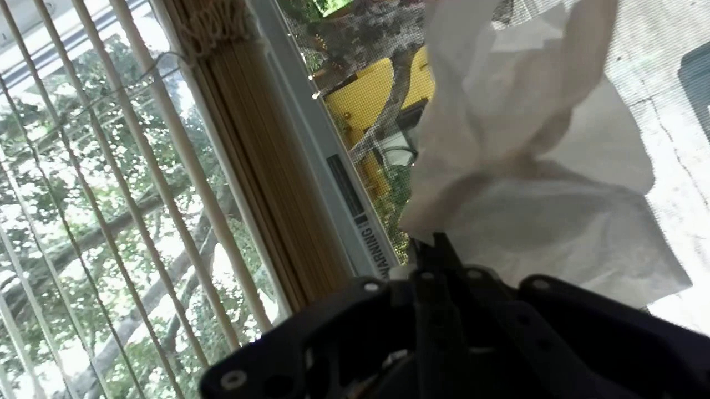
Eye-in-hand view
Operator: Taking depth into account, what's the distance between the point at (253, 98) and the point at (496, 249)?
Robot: Best guess: 12.6 centimeters.
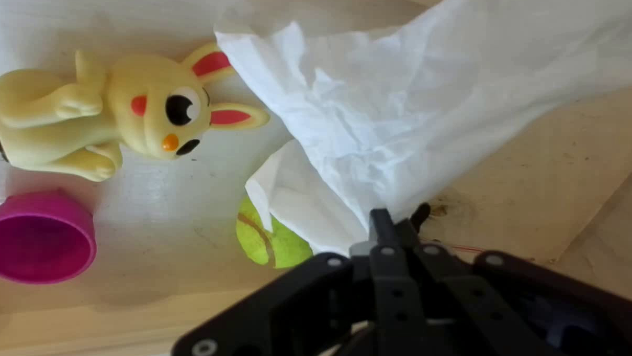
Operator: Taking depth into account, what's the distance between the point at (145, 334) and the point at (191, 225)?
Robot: Best guess: 9.6 centimeters.
